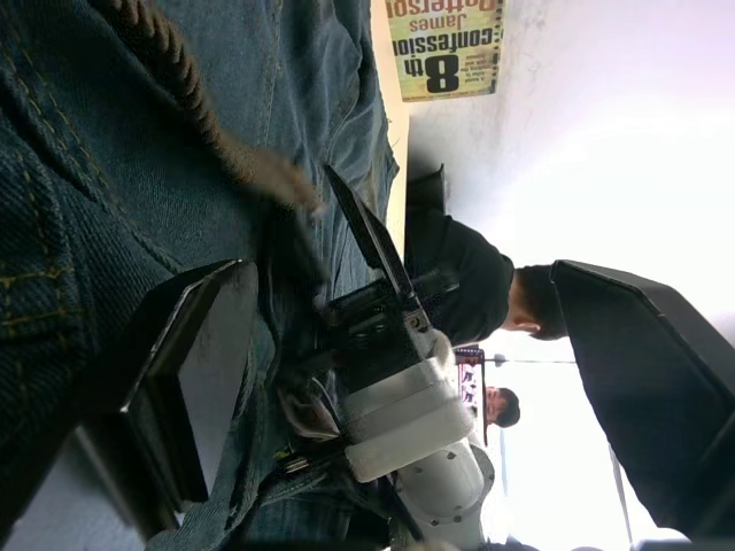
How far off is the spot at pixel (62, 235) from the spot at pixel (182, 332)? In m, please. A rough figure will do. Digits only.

0.04

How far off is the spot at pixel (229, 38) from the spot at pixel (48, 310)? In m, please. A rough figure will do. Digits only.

0.14

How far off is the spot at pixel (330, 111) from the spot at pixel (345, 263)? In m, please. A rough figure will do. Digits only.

0.12

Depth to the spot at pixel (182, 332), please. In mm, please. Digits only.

67

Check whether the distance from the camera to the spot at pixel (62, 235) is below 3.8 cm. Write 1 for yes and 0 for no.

0

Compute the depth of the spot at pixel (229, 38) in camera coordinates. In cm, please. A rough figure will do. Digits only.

17

